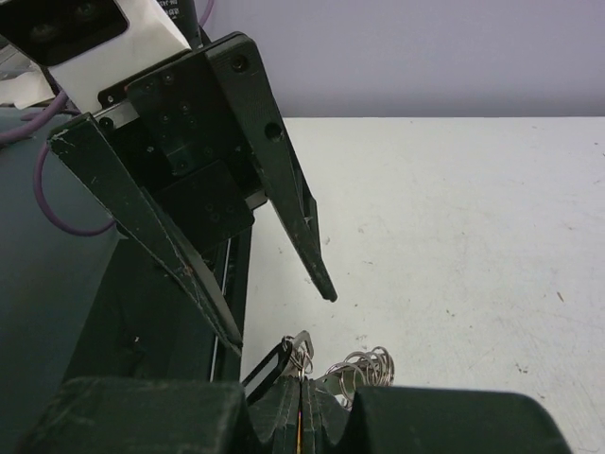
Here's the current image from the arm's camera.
How far into the scene is point (482, 17), counting from the camera?
Answer:
About 60.3cm
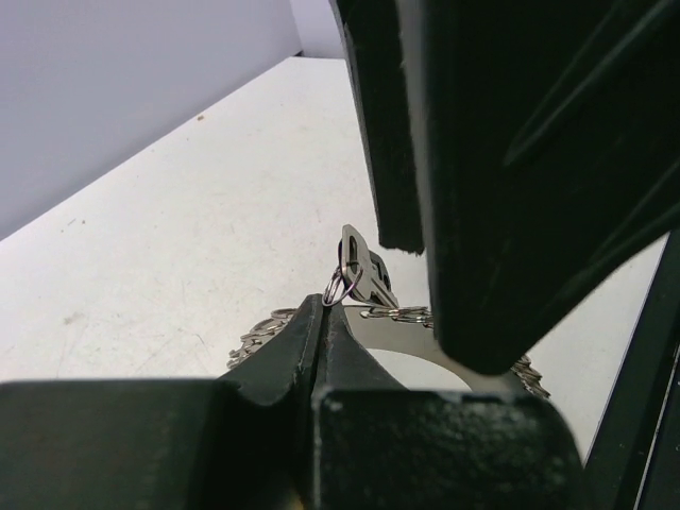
How far into the scene is point (169, 251), counting from the camera?
Answer:
About 46.5cm
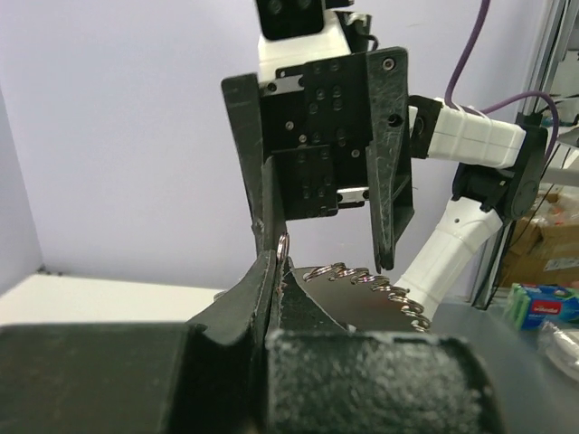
How far into the scene is point (540, 227), counting from the camera?
Answer:
About 80.1cm
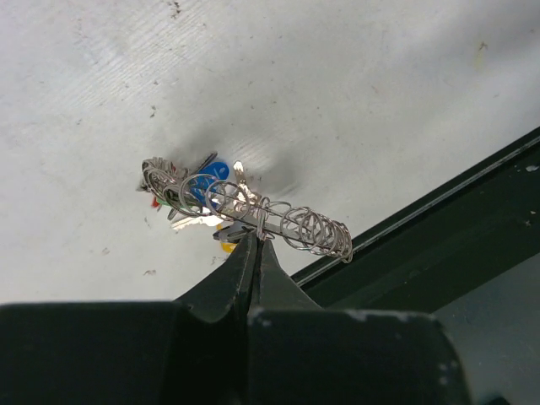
How far into the scene is point (490, 347), counting from the camera?
Answer:
About 46.1cm
